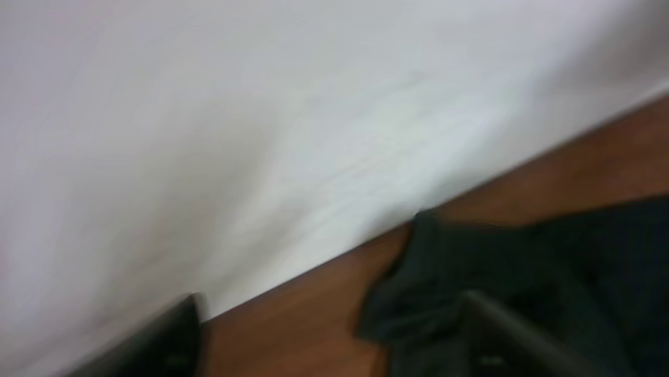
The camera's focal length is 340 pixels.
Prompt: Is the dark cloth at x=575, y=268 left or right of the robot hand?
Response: right

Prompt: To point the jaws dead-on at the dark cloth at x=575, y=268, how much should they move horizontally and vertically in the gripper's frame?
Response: 8.6 inches to the right; 5.0 inches down

